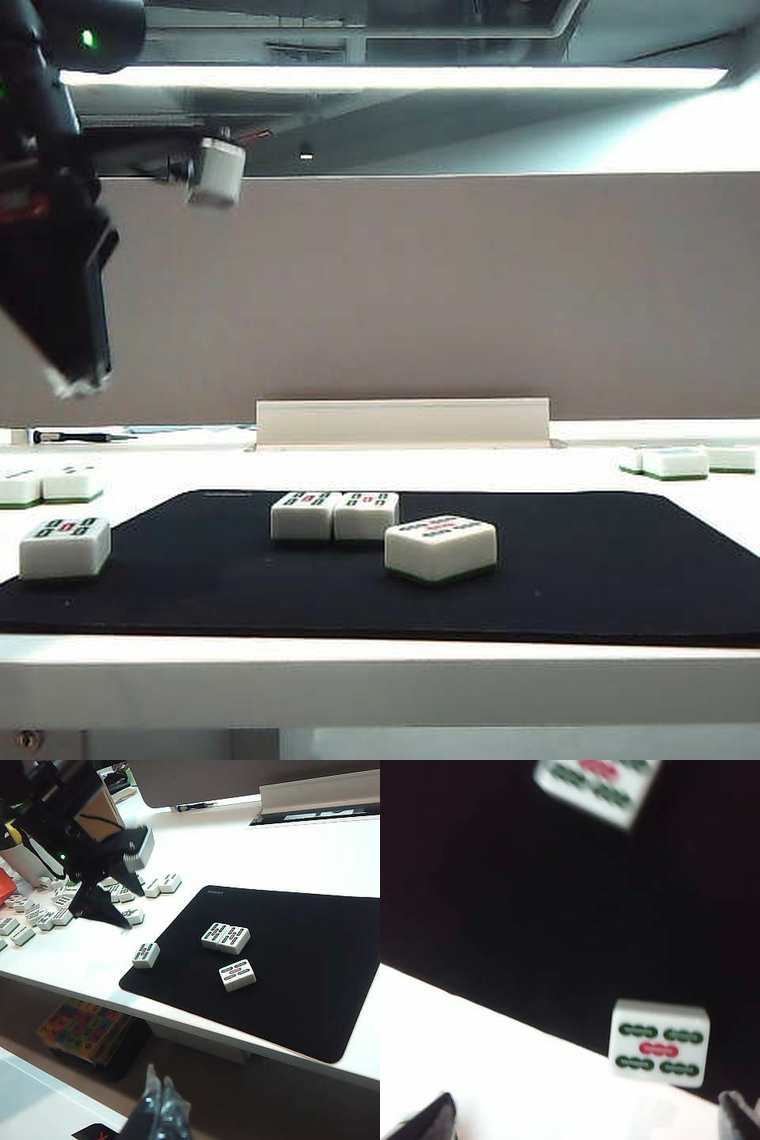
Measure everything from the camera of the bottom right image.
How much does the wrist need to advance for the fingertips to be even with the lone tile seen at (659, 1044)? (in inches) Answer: 2.6 inches.
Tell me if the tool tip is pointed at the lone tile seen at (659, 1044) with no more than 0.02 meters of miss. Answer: No.
